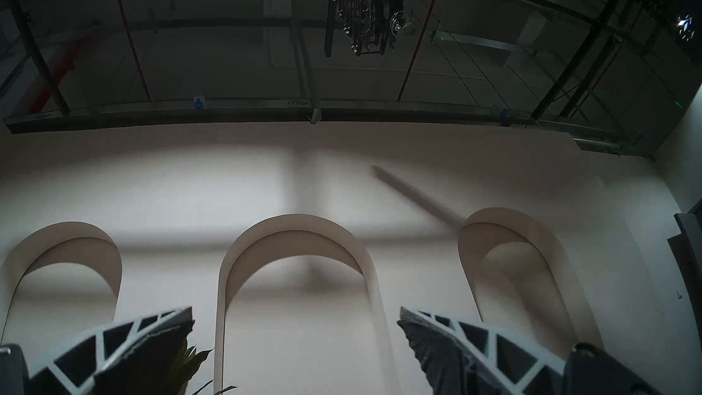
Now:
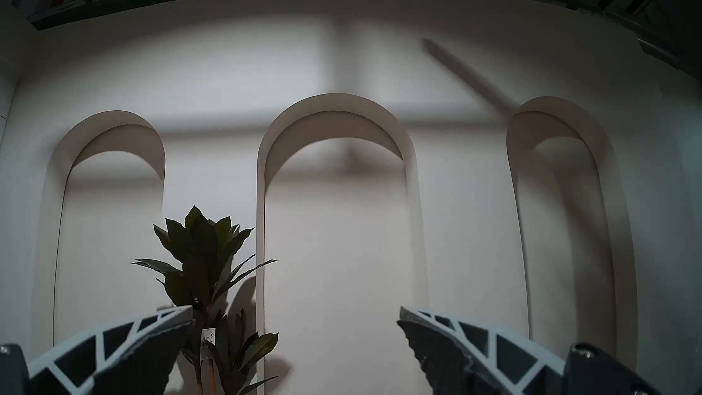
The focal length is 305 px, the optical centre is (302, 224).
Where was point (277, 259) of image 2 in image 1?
[237, 385]
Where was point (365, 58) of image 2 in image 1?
[322, 183]
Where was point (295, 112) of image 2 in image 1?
[258, 231]
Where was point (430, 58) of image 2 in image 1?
[380, 182]
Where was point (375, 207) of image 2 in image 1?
[340, 323]
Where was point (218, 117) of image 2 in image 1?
[182, 234]
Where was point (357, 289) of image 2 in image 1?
out of view
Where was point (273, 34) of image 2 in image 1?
[239, 161]
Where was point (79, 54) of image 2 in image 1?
[48, 164]
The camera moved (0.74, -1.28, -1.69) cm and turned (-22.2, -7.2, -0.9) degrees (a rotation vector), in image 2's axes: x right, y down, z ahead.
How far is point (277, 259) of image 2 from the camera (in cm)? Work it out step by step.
In image 1: (237, 385)
Lens distortion: small
Without the rotation = (237, 385) rotated by (22.2, 7.2, 0.9) degrees = (280, 252)
Shift in y = 252 − 259 = -7 px, too small to triangulate
Depth by eye ≈ 163.4 cm
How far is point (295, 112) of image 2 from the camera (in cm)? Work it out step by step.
In image 1: (258, 231)
Lens distortion: small
Without the rotation = (258, 231) rotated by (22.2, 7.2, 0.9) degrees = (296, 108)
Shift in y = 108 − 112 = -4 px, too small to triangulate
Depth by eye ≈ 166.6 cm
